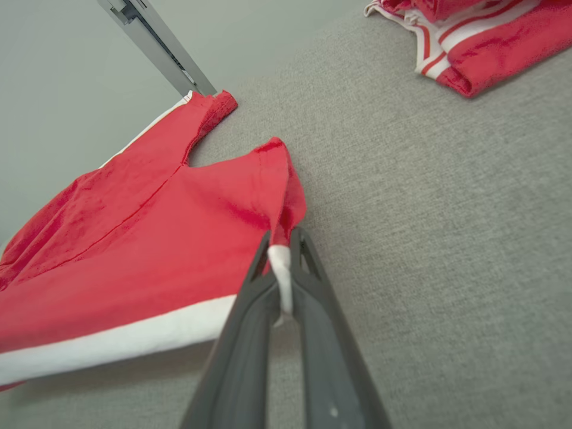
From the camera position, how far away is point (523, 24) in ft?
0.519

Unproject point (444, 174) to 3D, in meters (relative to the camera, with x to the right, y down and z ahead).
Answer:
(0.078, -0.020, 0.147)

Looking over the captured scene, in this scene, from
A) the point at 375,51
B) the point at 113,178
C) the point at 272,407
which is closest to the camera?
the point at 272,407

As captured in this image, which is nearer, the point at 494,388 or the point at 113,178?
the point at 494,388

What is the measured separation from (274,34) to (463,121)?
579 mm

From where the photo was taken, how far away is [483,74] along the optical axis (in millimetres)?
155

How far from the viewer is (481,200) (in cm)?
13.3

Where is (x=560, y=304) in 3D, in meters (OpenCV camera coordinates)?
(0.096, 0.031, 0.103)

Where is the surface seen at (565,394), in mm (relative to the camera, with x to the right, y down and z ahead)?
(89, 57, 91)

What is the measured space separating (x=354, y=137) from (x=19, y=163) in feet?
3.296

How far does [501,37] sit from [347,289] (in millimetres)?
159

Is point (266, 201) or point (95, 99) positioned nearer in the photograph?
point (266, 201)

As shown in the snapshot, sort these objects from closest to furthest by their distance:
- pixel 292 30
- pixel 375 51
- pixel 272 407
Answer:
pixel 272 407 → pixel 375 51 → pixel 292 30

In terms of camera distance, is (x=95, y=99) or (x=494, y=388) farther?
(x=95, y=99)

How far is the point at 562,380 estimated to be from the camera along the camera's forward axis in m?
0.093

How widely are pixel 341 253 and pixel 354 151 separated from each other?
0.069 metres

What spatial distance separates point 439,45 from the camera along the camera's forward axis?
0.599ft

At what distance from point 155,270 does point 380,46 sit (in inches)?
9.36

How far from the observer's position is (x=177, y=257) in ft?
0.568

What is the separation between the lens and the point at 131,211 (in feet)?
0.806

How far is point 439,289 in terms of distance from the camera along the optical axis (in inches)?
4.83

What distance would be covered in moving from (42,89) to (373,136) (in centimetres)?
81.7

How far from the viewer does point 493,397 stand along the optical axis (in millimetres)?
99
